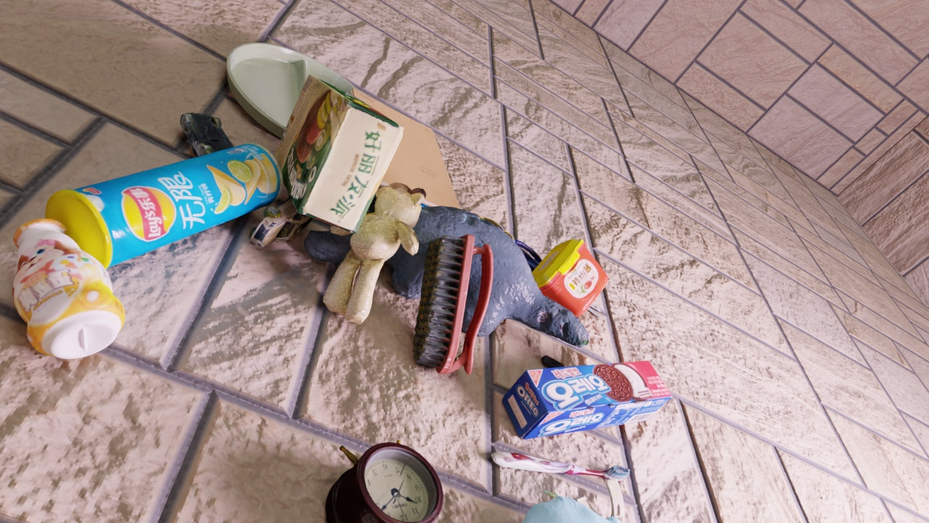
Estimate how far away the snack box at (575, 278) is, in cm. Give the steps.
Edge pixels: (548, 252), (597, 296)
Actual size across the line of sight ≈ 8.9 cm
Size in the image = √((597 − 548)² + (296 − 252)²) = 66 px
Focal length ≈ 670 px
Distance from the camera = focal length × actual size ÷ size in the image = 670 × 8.9 ÷ 66 = 90.3 cm
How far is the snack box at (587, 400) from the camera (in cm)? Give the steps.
Edge pixels: (504, 407), (666, 386)
Actual size across the line of sight ≈ 18.6 cm
Size in the image = √((666 − 504)² + (407 − 386)²) = 163 px
Distance from the camera = focal length × actual size ÷ size in the image = 670 × 18.6 ÷ 163 = 76.5 cm
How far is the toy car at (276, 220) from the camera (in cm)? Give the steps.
Edge pixels: (250, 242), (293, 204)
Actual size across the line of sight ≈ 6.0 cm
Size in the image = √((293 − 250)² + (242 − 204)²) = 57 px
Distance from the camera = focal length × actual size ÷ size in the image = 670 × 6.0 ÷ 57 = 70.5 cm
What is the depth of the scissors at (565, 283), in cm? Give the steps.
Edge pixels: (548, 253), (596, 298)
Actual size across the line of sight ≈ 9.5 cm
Size in the image = √((596 − 548)² + (298 − 253)²) = 66 px
Distance from the camera = focal length × actual size ÷ size in the image = 670 × 9.5 ÷ 66 = 96.4 cm
